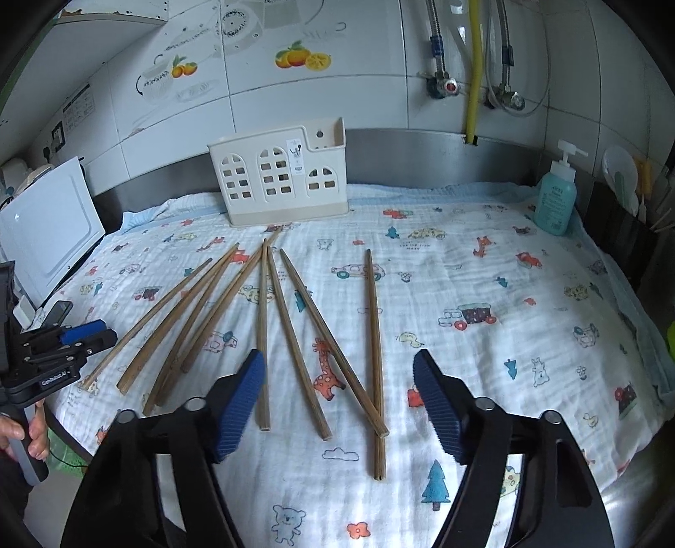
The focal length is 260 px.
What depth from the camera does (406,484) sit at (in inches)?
4.63

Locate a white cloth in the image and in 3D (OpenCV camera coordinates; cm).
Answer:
(484,270), at (16.7, -1.9, 25.8)

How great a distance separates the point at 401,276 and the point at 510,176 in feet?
1.321

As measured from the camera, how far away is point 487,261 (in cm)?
27.0

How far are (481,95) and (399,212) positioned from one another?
31.1cm

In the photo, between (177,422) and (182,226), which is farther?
(182,226)

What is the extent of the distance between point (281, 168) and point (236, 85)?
25.1cm

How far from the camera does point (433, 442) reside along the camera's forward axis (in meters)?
0.136

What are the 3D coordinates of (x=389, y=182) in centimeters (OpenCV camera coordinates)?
(10.0, -19.9, 46.0)

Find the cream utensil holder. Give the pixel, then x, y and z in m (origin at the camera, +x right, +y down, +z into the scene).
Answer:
(279, 181), at (-0.080, -0.147, 0.336)

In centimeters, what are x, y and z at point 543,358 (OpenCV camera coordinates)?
(17.8, 6.2, 16.5)

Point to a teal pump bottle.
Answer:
(554, 202)

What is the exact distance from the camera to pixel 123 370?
0.622 feet

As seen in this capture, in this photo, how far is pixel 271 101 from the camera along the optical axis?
383 mm

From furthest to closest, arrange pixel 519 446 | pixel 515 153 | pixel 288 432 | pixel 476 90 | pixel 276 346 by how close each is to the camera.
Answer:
pixel 515 153 > pixel 476 90 > pixel 276 346 > pixel 288 432 > pixel 519 446

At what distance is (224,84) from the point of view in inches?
13.80

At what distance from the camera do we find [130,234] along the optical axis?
44.5cm

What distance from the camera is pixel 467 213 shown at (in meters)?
0.360

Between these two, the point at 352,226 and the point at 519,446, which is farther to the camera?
the point at 352,226

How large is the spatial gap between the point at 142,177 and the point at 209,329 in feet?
1.640
